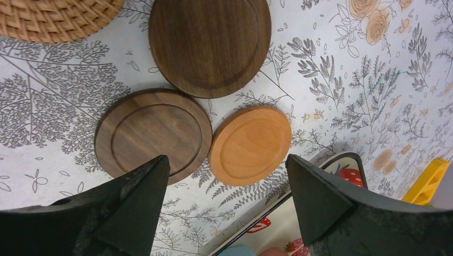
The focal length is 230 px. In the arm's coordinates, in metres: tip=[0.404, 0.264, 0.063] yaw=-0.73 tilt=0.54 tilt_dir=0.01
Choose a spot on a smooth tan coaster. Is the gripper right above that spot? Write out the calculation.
Smooth tan coaster: pixel (252, 138)
Going straight down, the gripper lands at: (202, 124)
Offset right in the picture ≈ 0.047 m
Offset up in the picture ≈ -0.025 m
Picture right, in the arm's axes = (cos(yaw), sin(yaw)) = (cos(-0.73), sin(-0.73)) = (0.745, -0.667)
Picture up, in the arm's axes = (-sin(yaw), cos(yaw)) = (0.667, 0.745)
Move = offset right × picture right + offset up × picture up = 0.047 × (0.745, -0.667) + (-0.025) × (0.667, 0.745) = (0.018, -0.050) m
Goal = tip + move = (0.404, 0.264) + (0.018, -0.050) = (0.422, 0.214) m
Distance to move = √(0.018² + (-0.050)²) = 0.053 m
Lined up (within 0.02 m)? 0.053 ≥ 0.02, so no
